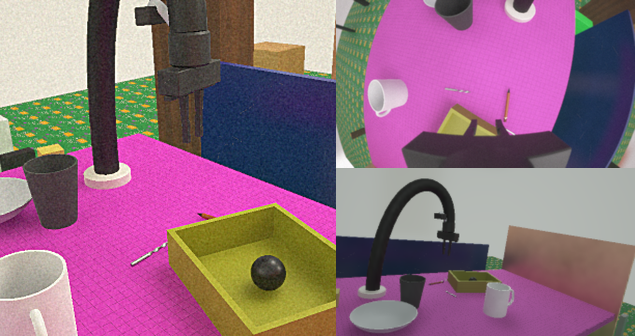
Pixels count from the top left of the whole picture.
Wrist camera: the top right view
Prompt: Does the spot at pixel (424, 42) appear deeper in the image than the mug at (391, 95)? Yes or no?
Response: Yes.

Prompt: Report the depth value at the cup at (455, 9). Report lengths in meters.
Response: Approximately 0.266 m.

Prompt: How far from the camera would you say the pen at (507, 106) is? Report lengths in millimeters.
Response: Approximately 296 mm.

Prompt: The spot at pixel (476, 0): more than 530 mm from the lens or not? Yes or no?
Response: No.

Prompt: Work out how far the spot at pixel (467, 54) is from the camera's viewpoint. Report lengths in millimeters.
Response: Approximately 302 mm.

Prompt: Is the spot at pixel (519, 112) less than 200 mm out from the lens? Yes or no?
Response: No.

